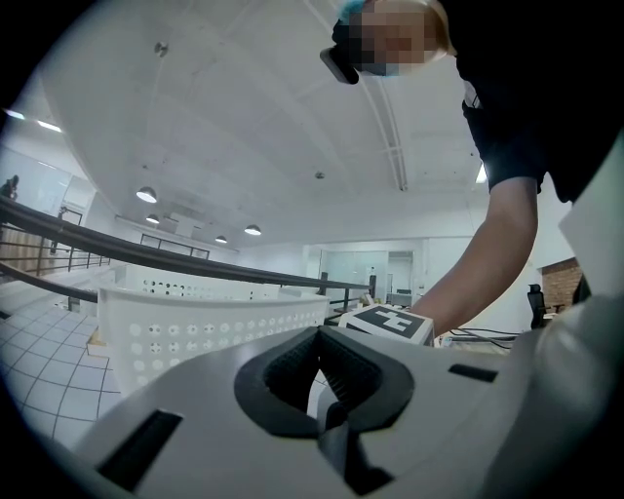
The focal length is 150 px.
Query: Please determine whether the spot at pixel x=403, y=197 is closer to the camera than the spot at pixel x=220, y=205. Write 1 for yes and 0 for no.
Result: 1
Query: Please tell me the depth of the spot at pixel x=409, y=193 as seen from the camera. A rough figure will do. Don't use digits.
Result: three hundred twenty-six centimetres
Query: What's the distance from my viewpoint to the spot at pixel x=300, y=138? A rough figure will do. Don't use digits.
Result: two hundred sixty-one centimetres
